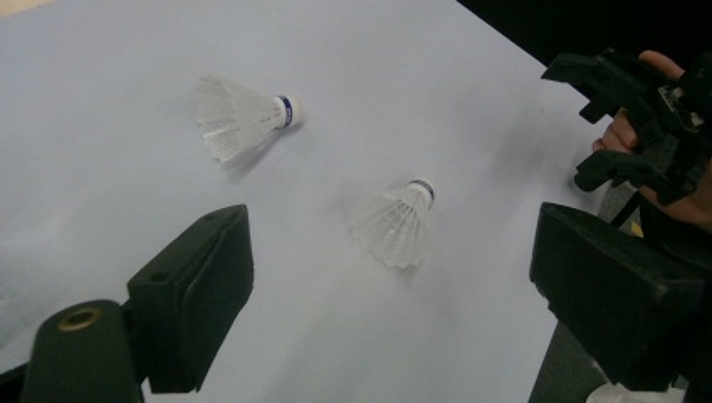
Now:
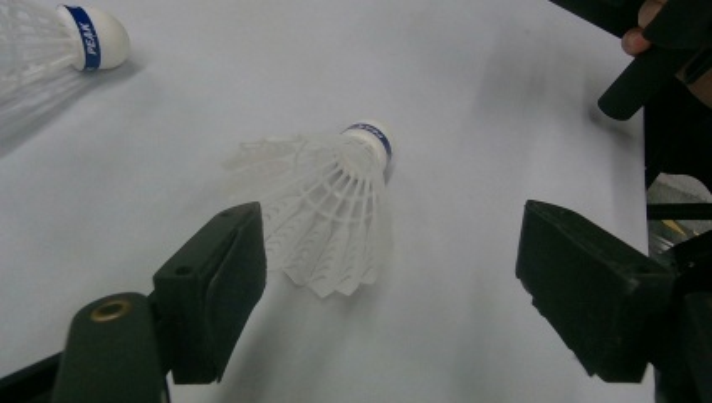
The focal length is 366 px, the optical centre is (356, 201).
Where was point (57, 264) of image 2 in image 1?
[275, 231]
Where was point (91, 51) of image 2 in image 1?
[288, 121]
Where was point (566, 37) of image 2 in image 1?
[572, 117]
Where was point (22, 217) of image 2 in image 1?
[259, 206]
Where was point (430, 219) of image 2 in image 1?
[449, 236]
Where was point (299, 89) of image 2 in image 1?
[386, 146]
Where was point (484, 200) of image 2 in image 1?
[483, 230]
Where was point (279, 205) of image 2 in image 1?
[371, 217]
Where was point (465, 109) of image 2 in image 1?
[484, 169]
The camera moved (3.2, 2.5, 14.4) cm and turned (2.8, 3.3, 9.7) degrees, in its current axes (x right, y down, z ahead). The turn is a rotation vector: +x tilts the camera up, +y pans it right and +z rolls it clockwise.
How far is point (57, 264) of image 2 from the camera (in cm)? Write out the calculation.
Same point in image 1: (275, 231)
Lens distortion: small
With the camera's turn undone = (275, 231) rotated by (-2.8, -3.3, -9.7) degrees = (260, 265)
Disparity in x = 260 - 57 = 203 px
Pixels from centre = 260 - 356 = -96 px
Depth = (focal length * move right - pixels from centre * move ahead) / disparity = (366 * 3.2 - (-96) * 14.4) / 203 = (1171.2 - (-1382.4)) / 203 = 2553.6 / 203 = 12.6 cm
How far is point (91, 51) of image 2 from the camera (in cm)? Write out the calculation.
Same point in image 1: (288, 121)
Lens distortion: small
With the camera's turn undone = (288, 121) rotated by (-2.8, -3.3, -9.7) degrees = (256, 153)
Disparity in x = 256 - 91 = 165 px
Pixels from centre = 256 - 356 = -100 px
Depth = (focal length * move right - pixels from centre * move ahead) / disparity = (366 * 3.2 - (-100) * 14.4) / 165 = (1171.2 - (-1440)) / 165 = 2611.2 / 165 = 15.8 cm
